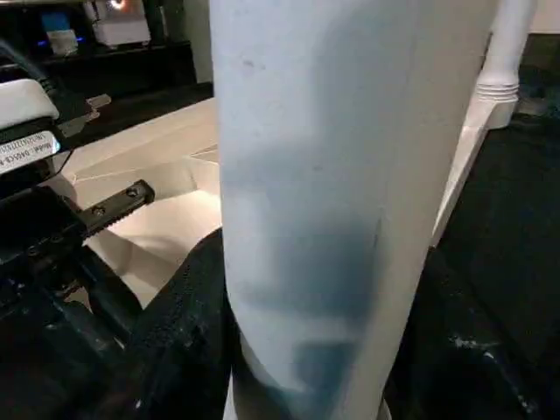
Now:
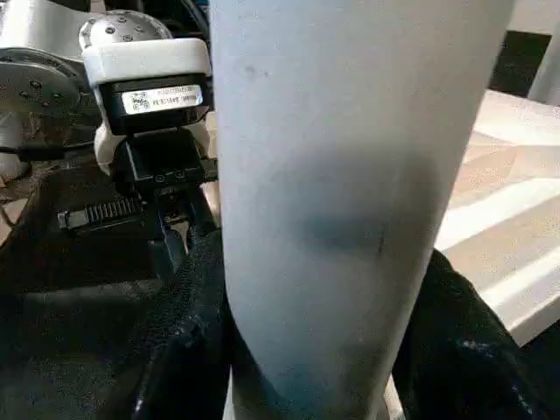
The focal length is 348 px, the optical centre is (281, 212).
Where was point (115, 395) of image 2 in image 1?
on the gripper
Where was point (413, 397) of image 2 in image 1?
on the gripper
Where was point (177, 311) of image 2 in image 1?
on the gripper
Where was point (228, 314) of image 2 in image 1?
on the gripper
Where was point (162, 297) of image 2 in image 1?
on the gripper
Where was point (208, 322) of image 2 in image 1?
on the gripper
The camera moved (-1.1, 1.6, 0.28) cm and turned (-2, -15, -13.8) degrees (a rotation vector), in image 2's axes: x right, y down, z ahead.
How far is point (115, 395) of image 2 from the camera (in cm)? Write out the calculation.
Same point in image 1: it moves with the camera, so can't triangulate
Estimated depth: about 5.1 cm
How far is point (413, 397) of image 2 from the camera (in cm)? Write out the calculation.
Same point in image 1: it moves with the camera, so can't triangulate
Estimated depth: about 6.9 cm
